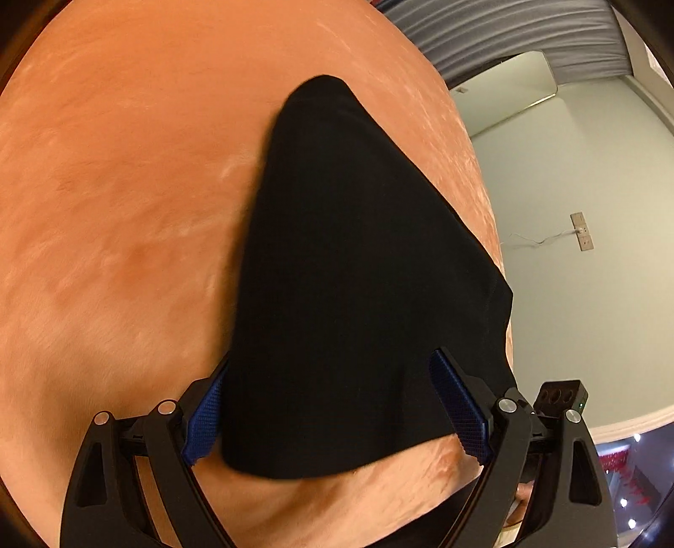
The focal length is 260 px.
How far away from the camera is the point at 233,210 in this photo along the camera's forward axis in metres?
0.14

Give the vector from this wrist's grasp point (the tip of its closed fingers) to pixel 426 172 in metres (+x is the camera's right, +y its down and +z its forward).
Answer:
(0.137, -0.208, 0.232)

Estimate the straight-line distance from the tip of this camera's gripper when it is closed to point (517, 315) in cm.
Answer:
152.6

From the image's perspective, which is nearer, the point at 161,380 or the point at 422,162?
the point at 161,380

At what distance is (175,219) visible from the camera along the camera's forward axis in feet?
0.36

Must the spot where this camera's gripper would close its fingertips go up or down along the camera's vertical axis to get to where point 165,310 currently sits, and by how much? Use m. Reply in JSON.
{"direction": "up", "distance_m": 0.023}

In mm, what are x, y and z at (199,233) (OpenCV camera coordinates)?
(-70, -26, 119)

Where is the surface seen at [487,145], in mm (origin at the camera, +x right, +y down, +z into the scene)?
(1281, -1185, 1735)

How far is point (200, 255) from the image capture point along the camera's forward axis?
0.12 m

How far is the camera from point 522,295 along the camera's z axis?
1.25 m

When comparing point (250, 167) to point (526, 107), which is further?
point (526, 107)

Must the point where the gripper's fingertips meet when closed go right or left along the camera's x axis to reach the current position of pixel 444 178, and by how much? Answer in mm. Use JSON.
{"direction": "right", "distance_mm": 197}

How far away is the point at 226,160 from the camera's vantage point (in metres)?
0.14

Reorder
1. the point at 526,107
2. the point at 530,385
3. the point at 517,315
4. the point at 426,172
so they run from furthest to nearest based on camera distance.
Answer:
the point at 526,107
the point at 517,315
the point at 530,385
the point at 426,172

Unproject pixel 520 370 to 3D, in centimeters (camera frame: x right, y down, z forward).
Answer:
(100.6, 47.2, 112.2)

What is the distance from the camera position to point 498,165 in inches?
63.27

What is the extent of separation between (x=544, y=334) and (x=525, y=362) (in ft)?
0.62

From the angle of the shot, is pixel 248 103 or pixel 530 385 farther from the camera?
pixel 530 385

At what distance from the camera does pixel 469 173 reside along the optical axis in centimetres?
61.8

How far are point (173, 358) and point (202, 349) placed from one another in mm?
15

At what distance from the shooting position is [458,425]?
82 mm

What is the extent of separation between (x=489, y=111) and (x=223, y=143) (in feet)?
8.93

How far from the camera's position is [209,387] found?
85 millimetres

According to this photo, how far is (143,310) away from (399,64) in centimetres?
80.4

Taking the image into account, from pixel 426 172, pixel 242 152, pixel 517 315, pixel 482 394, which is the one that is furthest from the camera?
pixel 517 315

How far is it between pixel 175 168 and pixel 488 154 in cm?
231.5

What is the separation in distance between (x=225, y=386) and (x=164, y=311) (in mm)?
43
